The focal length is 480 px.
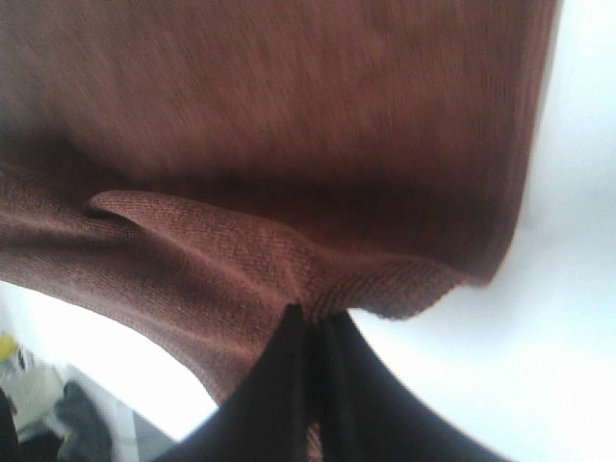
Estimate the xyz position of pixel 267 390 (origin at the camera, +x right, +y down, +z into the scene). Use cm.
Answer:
(-0.7, 2.9, 8.0)

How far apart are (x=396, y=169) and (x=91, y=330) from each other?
28.9 cm

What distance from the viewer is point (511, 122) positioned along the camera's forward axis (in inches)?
5.59

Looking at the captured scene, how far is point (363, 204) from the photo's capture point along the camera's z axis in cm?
17.8

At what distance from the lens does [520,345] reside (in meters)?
0.16

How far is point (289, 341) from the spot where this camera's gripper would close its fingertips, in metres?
0.03

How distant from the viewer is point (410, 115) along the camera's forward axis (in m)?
0.16

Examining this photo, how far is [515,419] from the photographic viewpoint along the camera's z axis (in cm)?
17.2

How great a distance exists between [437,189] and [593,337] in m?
0.06

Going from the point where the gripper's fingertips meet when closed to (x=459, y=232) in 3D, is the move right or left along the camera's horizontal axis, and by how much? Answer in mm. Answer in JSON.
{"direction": "right", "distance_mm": 50}

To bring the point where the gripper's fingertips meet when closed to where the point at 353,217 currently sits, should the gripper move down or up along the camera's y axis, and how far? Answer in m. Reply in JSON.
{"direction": "up", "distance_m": 0.030}

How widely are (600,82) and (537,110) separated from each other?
0.053ft

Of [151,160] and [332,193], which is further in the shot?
[151,160]

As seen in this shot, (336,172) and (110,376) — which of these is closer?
(336,172)

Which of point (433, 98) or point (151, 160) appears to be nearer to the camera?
point (433, 98)

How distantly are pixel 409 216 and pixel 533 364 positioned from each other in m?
0.06

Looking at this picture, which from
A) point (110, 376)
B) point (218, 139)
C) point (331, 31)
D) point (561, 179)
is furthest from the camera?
point (110, 376)

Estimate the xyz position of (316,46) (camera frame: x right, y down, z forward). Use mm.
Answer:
(3, -59, 171)

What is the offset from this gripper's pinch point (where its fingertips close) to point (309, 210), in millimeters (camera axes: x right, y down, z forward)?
(0, -33, 70)

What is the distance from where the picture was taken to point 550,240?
14.6 centimetres

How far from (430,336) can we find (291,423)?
0.12 meters

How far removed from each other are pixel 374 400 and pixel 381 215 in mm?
105

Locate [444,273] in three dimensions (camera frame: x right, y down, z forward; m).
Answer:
(0.034, 0.015, 0.121)

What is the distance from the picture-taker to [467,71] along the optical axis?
0.473ft

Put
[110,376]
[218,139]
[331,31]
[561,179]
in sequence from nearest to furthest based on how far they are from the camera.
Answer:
1. [561,179]
2. [331,31]
3. [218,139]
4. [110,376]

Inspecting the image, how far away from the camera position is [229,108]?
20.2 centimetres

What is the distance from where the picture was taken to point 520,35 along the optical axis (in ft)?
0.44
